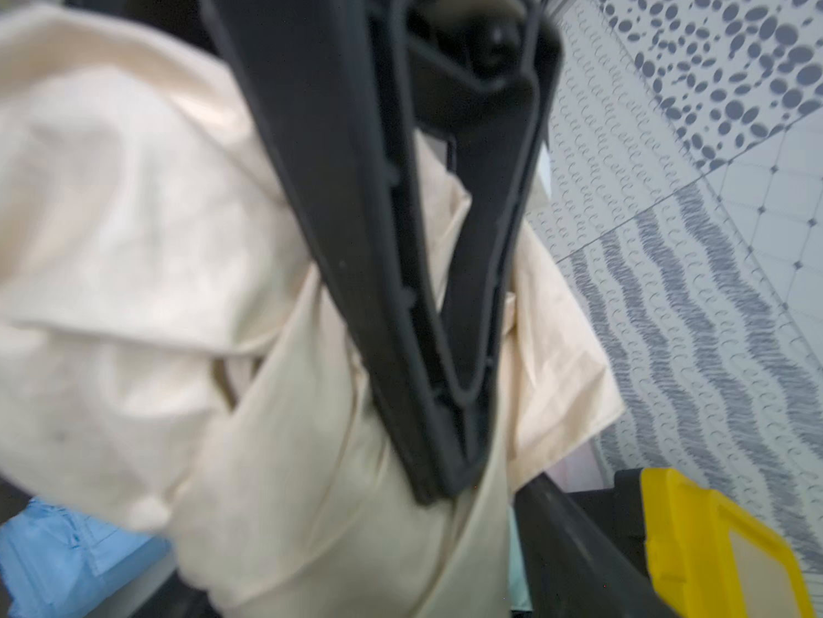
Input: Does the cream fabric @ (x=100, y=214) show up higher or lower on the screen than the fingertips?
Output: Higher
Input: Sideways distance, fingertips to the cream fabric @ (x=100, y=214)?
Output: 35 millimetres left
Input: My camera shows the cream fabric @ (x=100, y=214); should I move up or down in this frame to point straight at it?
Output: Up
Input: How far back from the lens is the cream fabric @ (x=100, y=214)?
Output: Around 44 millimetres
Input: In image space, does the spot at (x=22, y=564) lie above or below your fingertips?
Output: Below
